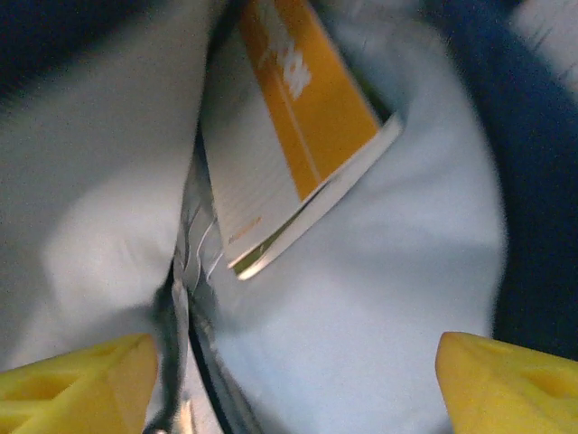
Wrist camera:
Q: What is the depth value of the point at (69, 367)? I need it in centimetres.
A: 7.2 cm.
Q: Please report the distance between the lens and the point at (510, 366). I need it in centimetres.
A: 7.0 cm.
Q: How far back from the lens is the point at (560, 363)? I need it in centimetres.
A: 7.1 cm.
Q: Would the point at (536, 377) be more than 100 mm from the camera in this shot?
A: No.
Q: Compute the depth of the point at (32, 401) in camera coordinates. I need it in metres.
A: 0.061 m.
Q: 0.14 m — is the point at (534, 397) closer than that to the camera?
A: Yes.
